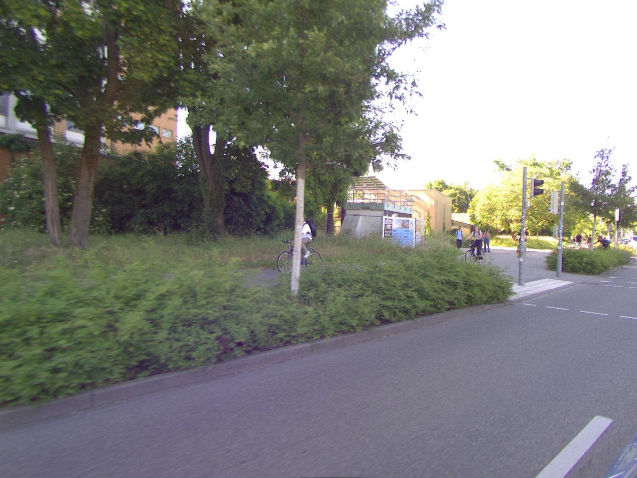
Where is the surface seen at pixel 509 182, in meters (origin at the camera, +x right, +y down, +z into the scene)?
(19.30, -5.49, 38.98)

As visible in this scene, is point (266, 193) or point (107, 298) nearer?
point (107, 298)

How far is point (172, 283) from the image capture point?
4.37 m

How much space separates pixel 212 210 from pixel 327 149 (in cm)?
1282

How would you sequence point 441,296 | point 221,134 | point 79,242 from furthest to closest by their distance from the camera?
point 79,242 > point 441,296 > point 221,134

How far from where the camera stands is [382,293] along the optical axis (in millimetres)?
6559

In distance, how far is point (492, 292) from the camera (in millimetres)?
7883

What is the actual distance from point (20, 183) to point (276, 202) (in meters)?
13.0

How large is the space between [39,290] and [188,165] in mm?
18081

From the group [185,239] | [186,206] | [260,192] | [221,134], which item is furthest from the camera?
[260,192]

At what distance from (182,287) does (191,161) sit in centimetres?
1844

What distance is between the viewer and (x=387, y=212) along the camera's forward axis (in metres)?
22.7

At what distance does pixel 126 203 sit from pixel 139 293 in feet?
63.6

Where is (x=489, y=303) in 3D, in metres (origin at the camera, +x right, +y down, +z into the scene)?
(3.59, 1.30, 8.19)

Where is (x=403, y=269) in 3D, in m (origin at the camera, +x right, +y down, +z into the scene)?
(1.52, 0.53, 7.01)

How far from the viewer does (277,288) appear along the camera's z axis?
20.7 feet

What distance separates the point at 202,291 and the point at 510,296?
7.64 m

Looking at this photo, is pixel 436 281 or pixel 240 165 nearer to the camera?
pixel 436 281

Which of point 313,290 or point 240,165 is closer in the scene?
point 313,290

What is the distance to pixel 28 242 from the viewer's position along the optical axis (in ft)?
38.0

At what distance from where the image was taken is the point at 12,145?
61.5 feet

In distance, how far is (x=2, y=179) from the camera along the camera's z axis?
18846mm

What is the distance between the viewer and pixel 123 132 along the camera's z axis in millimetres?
10909
